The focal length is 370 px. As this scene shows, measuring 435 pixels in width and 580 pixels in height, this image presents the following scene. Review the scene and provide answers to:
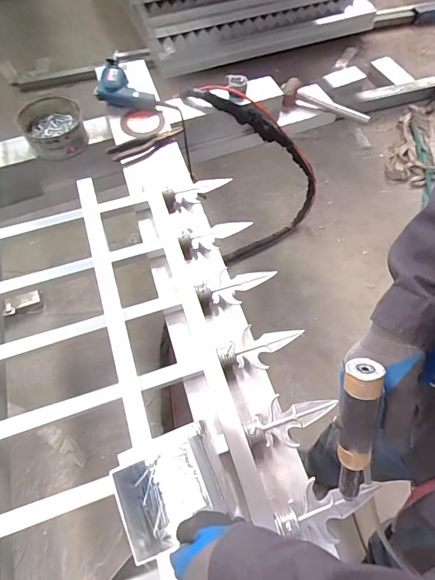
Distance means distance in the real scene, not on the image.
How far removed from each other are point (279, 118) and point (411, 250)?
38.34 inches

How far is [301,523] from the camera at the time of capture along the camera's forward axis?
0.534 meters

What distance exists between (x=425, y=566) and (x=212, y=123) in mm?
1126

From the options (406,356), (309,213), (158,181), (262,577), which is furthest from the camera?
(309,213)

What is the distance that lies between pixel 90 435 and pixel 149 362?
1.019ft

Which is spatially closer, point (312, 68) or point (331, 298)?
point (331, 298)

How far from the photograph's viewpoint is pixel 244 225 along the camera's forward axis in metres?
0.808

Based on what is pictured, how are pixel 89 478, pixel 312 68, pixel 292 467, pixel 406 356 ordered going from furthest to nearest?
1. pixel 312 68
2. pixel 89 478
3. pixel 292 467
4. pixel 406 356

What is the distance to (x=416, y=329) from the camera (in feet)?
1.202

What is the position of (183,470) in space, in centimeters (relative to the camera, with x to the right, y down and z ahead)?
(-4.5, 23.6, 48.3)

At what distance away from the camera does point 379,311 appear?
0.396 metres

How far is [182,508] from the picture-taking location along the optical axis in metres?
0.468

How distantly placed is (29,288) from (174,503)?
0.517 meters

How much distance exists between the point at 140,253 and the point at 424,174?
5.206 feet

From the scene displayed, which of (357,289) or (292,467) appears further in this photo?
(357,289)

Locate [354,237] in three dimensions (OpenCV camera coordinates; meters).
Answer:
(0.597, -0.230, 1.614)

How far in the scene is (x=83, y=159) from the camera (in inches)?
42.87

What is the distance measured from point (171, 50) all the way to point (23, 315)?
1899 mm

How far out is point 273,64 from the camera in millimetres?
2455

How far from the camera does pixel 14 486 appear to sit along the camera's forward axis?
1.150m

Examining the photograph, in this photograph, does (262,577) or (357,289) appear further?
(357,289)

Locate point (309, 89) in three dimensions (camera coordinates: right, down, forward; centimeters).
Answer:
(31.2, -67.8, 124.8)

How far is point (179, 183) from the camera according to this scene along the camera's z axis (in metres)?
1.051
